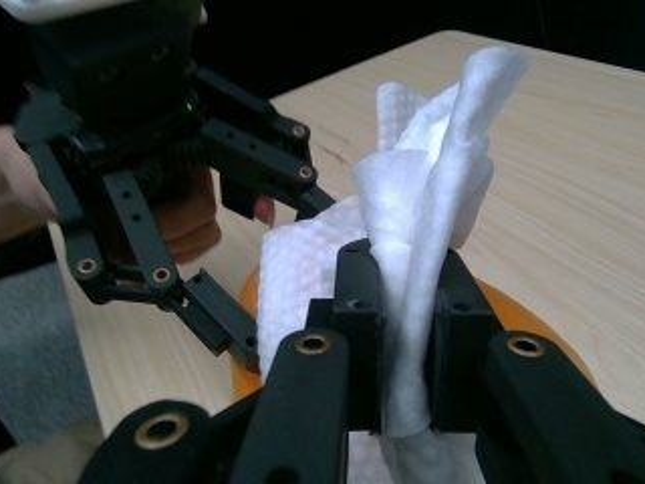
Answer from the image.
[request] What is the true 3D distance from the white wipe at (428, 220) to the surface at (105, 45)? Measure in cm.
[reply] ~12.0 cm
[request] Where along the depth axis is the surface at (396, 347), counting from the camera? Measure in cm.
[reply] ~8.2 cm
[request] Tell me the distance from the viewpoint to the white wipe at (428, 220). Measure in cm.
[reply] ~8.6 cm
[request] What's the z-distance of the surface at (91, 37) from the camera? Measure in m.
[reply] ~0.138 m
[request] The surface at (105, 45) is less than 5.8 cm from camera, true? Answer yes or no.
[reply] no
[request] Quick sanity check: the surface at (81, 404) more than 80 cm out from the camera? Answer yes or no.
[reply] yes
